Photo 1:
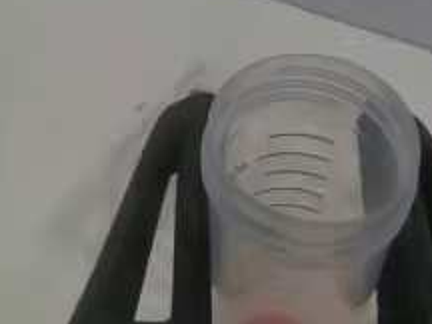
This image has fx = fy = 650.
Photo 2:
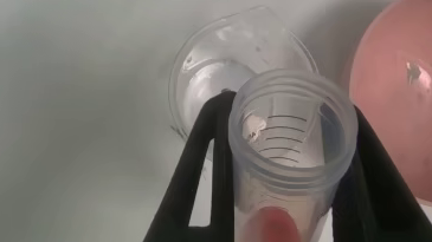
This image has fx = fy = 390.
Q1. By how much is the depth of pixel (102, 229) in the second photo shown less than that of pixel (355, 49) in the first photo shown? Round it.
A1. 15 cm

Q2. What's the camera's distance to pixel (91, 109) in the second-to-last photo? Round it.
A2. 39 cm

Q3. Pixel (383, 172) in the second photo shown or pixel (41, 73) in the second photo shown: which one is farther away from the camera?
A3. Pixel (41, 73) in the second photo shown

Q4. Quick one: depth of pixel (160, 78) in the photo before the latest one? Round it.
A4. 41 cm

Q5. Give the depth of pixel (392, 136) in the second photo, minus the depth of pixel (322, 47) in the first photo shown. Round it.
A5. -14 cm

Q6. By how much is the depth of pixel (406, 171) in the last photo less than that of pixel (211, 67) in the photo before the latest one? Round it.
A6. 14 cm

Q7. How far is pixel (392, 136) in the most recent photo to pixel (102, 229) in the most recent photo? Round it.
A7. 24 cm

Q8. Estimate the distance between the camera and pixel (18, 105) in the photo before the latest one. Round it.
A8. 39 cm

